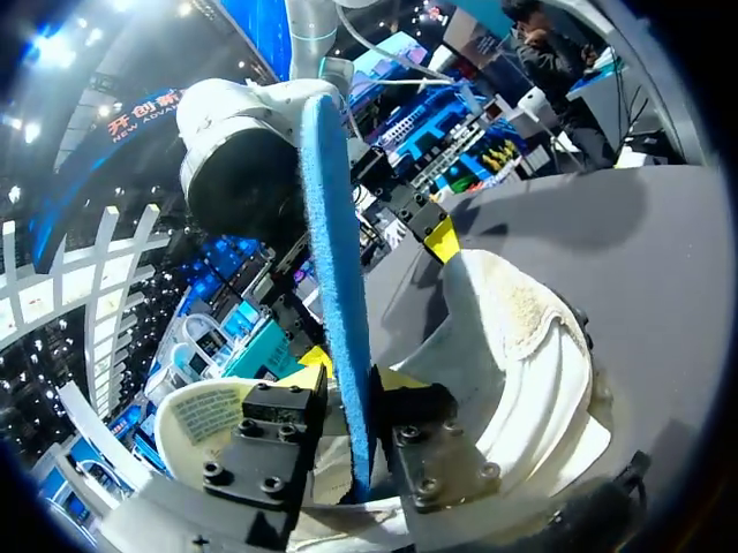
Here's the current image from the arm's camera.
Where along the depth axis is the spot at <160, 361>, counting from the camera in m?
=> Maybe 4.7 m.
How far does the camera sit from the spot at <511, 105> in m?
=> 3.3 m.
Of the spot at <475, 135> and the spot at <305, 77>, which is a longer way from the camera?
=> Looks like the spot at <475, 135>.
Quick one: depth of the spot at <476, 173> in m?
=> Approximately 2.1 m.
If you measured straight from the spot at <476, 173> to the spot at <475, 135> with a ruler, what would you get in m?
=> It's about 0.4 m.
